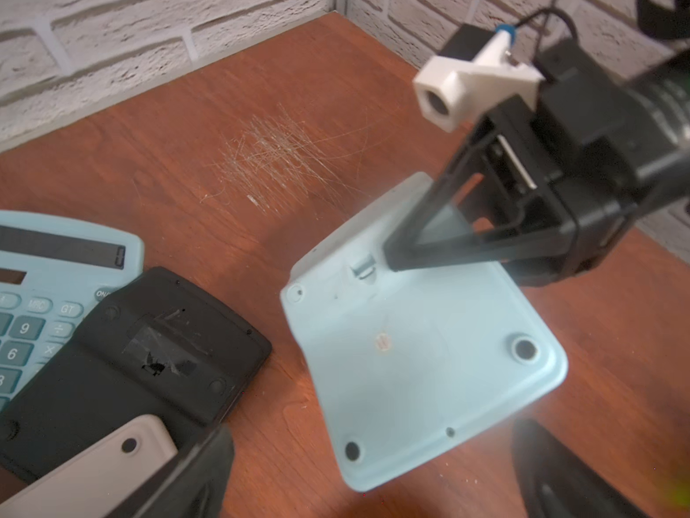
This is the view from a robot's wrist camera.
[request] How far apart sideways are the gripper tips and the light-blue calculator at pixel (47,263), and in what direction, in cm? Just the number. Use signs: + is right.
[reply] -25.1
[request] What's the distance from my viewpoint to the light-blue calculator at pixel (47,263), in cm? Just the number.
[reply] 22.7
